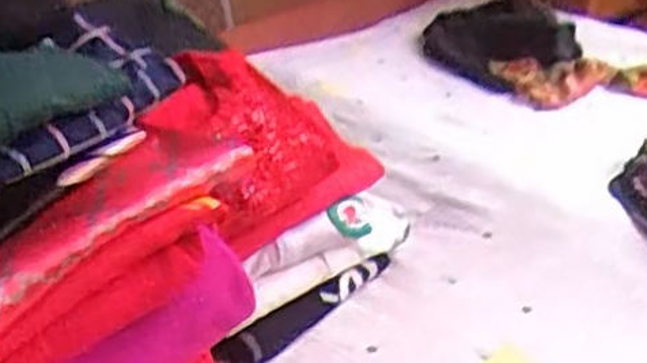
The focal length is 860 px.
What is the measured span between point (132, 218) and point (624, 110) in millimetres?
897

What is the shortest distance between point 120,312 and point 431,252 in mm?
425

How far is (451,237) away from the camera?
945 millimetres

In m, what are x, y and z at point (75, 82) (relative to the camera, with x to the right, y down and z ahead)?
(-0.177, -0.070, 0.635)

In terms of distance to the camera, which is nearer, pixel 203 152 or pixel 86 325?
pixel 86 325

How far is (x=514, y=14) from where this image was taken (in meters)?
1.452

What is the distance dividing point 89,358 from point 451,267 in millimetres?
441

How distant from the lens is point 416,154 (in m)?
1.086

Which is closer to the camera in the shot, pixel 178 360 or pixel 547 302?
pixel 178 360

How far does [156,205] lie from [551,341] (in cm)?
41.8

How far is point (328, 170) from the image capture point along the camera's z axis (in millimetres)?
825

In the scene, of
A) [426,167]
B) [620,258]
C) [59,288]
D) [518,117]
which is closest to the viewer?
[59,288]

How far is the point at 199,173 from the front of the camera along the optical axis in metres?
0.631

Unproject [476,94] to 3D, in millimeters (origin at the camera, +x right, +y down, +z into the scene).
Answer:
(240, -136, 1343)

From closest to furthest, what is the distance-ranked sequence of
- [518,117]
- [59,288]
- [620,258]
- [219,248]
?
[59,288] → [219,248] → [620,258] → [518,117]

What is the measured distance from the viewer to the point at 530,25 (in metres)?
1.418

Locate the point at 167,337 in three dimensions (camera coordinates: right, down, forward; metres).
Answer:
(-0.113, 0.114, 0.627)

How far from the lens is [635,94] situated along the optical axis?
4.307ft

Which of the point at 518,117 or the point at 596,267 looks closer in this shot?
the point at 596,267

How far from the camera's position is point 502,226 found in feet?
3.160

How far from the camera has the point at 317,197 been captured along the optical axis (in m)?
0.836

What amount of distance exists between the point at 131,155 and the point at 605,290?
0.508m

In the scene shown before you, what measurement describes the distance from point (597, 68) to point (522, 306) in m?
0.655
